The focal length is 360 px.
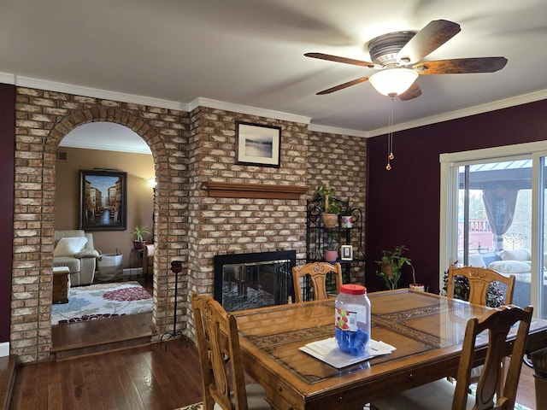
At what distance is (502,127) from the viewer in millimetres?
3588

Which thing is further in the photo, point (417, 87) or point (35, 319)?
point (35, 319)

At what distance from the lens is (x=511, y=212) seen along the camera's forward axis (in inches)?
143

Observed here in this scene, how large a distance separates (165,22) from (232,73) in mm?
873

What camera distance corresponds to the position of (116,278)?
6586 millimetres

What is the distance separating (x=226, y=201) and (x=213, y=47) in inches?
66.5

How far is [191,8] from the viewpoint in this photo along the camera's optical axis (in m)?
1.95

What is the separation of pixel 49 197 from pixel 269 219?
2144mm

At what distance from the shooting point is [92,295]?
5383mm

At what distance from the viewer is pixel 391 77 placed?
205 centimetres

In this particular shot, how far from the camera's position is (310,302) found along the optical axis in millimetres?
2473

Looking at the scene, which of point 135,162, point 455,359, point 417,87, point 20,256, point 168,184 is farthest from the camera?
point 135,162

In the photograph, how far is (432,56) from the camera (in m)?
2.52

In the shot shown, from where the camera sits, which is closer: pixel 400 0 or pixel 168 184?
pixel 400 0

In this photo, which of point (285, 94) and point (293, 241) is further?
point (293, 241)

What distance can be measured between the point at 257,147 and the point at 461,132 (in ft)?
7.31

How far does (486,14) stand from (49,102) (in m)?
3.43

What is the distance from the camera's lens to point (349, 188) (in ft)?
16.7

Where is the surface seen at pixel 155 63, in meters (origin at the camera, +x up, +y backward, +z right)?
(1.07, -2.74, -0.89)

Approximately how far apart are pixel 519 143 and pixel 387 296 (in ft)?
6.84

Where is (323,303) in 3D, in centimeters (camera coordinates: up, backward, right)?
(-67, -248, 34)

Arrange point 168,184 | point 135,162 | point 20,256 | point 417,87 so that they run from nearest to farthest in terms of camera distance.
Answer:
point 417,87, point 20,256, point 168,184, point 135,162

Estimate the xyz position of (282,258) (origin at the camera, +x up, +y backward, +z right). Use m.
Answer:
(-0.60, -4.08, 0.10)
